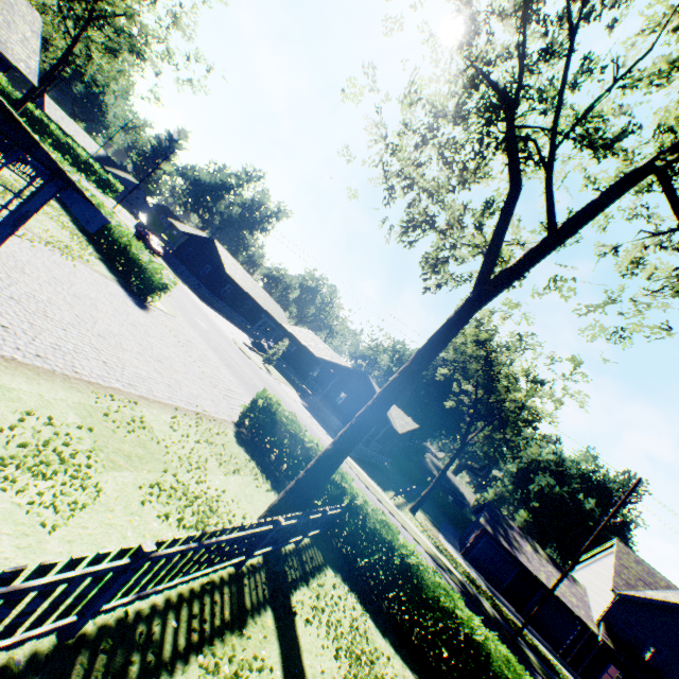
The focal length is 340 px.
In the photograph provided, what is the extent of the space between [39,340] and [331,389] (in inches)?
1377

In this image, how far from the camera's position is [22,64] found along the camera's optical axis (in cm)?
1108

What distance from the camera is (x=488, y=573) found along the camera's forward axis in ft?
102

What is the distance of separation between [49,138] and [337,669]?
7007 centimetres

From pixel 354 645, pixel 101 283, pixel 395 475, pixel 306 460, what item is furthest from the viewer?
pixel 395 475

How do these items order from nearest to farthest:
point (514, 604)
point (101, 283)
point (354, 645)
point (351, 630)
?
1. point (354, 645)
2. point (351, 630)
3. point (101, 283)
4. point (514, 604)

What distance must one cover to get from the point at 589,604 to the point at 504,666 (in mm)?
31039

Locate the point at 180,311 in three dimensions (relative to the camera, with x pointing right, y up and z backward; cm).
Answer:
(-1163, 206, -2489)

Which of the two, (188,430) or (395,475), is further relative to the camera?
(395,475)

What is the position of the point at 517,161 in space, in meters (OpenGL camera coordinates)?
(5.44, 5.44, -10.39)

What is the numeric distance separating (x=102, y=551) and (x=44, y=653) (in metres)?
1.35

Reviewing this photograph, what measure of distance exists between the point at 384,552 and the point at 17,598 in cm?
1008

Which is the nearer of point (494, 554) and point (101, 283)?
point (101, 283)

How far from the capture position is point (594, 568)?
110 feet

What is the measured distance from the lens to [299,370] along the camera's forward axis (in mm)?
44312

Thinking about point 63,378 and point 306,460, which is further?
point 306,460

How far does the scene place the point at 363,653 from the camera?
771 centimetres

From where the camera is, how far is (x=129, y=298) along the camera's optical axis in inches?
677

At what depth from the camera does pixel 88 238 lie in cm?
2133

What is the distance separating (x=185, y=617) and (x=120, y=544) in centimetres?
149

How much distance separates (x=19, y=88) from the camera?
7944 centimetres

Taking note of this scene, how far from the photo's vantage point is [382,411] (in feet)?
29.8

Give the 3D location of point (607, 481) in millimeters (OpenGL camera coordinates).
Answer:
(50229, -26557, -63656)
